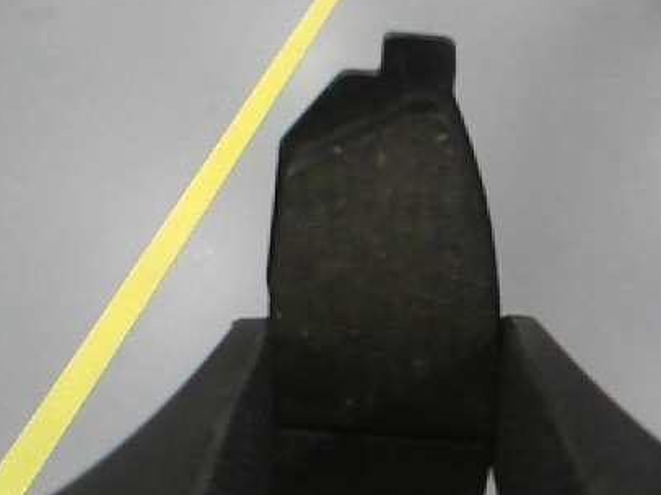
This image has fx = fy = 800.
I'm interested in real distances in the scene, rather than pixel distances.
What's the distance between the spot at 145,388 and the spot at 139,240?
approx 0.30 metres
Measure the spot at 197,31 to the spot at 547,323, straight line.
About 1.09 metres, straight-line.
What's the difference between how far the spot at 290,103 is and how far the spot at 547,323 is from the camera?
Roughly 0.34 metres farther from the camera.
